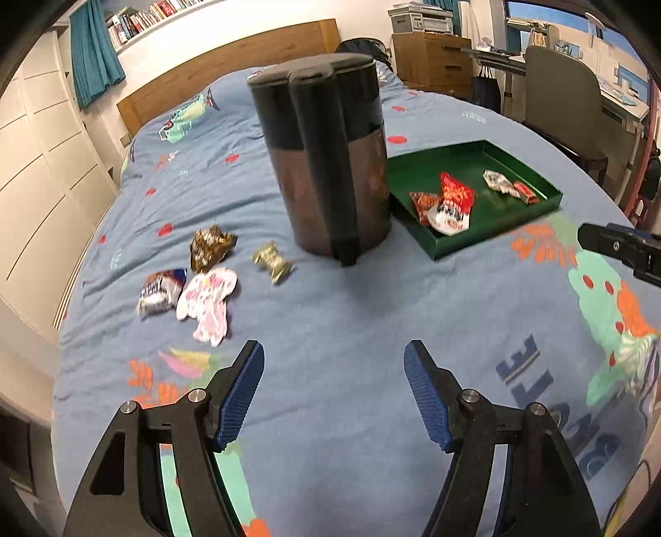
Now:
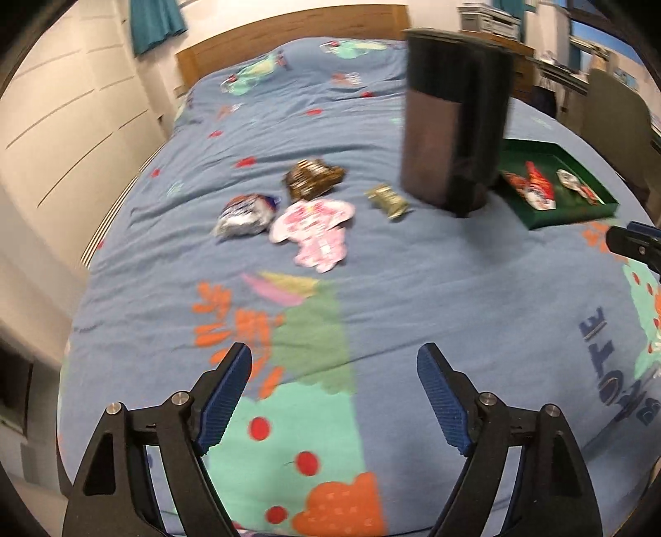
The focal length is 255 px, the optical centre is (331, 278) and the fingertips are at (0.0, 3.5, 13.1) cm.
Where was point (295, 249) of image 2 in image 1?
[195, 324]
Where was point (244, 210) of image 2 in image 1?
[155, 289]
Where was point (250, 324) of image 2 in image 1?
[167, 395]
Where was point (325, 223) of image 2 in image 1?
[215, 297]
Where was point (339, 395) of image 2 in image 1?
[232, 456]
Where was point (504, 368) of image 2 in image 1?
[382, 433]
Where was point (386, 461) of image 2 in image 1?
[273, 510]
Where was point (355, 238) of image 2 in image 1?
[241, 308]
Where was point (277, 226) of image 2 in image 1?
[181, 302]
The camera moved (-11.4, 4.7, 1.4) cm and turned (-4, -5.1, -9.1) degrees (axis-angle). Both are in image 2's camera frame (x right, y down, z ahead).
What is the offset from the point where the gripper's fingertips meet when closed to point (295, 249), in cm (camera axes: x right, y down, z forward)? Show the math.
Match in image 1: (195, 324)
Lens distortion: too large to triangulate
Estimated depth ≈ 29.8 cm
Right of the camera = (x − centre x) × depth / focal length = (295 − 331) × 29.8 / 255 = -4.2 cm
Down from the camera = (y − centre y) × depth / focal length = (249 − 278) × 29.8 / 255 = -3.4 cm
Offset = (right, down, depth) − fingertips = (-4.2, -3.4, 29.8) − (0.0, 3.5, 13.1) = (-4.2, -6.9, 16.7) cm
Is that point where the fingertips would close? no
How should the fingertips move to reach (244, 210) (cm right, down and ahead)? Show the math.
Match in image 1: (155, 289)
Lens distortion: too large to triangulate
Estimated depth ≈ 32.0 cm
Right of the camera ≈ -11.7 cm
Down from the camera ≈ -9.2 cm
Offset = (right, down, depth) − fingertips = (-11.7, -9.2, 32.0) − (0.0, 3.5, 13.1) = (-11.7, -12.7, 18.9) cm
Is that point where the fingertips would close? no
